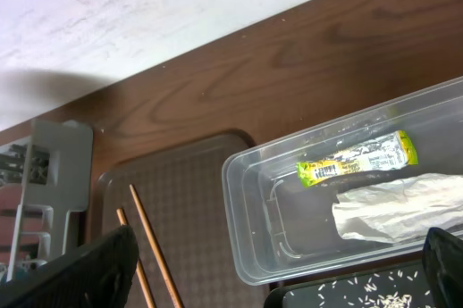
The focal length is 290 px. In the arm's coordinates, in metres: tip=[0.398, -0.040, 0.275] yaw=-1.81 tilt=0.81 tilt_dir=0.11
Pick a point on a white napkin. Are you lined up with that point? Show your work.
White napkin: at (387, 212)
Spot straight below the gripper: (356, 246)
Offset right in the image: about 0.039 m
Offset up in the image: about 0.036 m
Image right, in the arm's axes = (cos(yaw), sin(yaw)) = (cos(-1.81), sin(-1.81)) = (-0.237, -0.972)
Image up, in the arm's axes = (-sin(yaw), cos(yaw)) = (0.972, -0.237)
Move = offset right * image right + offset up * image up = 0.039 * (-0.237, -0.972) + 0.036 * (0.972, -0.237) = (0.026, -0.046) m
Target = tip + move = (0.398, -0.040) + (0.026, -0.046) = (0.424, -0.086) m
Distance to move = sqrt(0.026^2 + (-0.046)^2) = 0.053 m
Lined up (within 0.02 m)? 0.053 >= 0.02, so no
